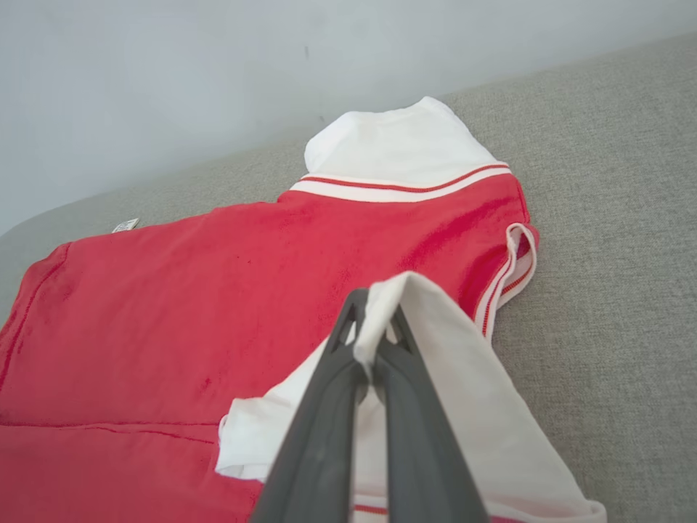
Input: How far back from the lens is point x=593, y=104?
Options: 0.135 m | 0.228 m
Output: 0.228 m
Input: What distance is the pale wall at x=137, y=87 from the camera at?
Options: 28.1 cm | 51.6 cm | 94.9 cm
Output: 51.6 cm
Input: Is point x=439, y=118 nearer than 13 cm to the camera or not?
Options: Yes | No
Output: No
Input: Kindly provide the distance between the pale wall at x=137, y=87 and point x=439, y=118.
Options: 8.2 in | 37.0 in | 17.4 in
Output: 17.4 in
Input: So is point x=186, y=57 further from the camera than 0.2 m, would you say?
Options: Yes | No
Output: Yes
